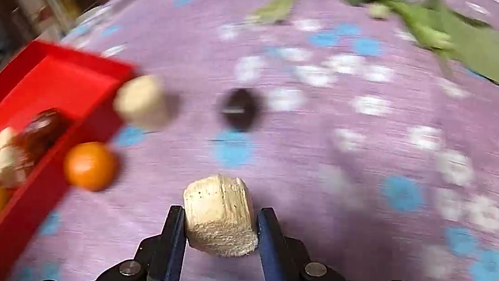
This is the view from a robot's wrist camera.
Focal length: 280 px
Input: Is a rightward move in the image the correct choice for getting from the pale spongy chunk at pixel (219, 210) to the orange at pixel (91, 165)?
Output: no
Input: If a torch held at the camera lights two identical objects, which ends up lit more weakly, the orange at pixel (91, 165) or the pale spongy chunk at pixel (219, 210)?
Output: the orange
Input: If something were placed exactly halfway between the pale spongy chunk at pixel (219, 210) and the orange at pixel (91, 165), would it appear to the left of the pale spongy chunk at pixel (219, 210)?
Output: yes
Input: Say the red tray at pixel (78, 84) is blown leftward. Does it drift toward the edge or the middle of the image?
Output: the edge
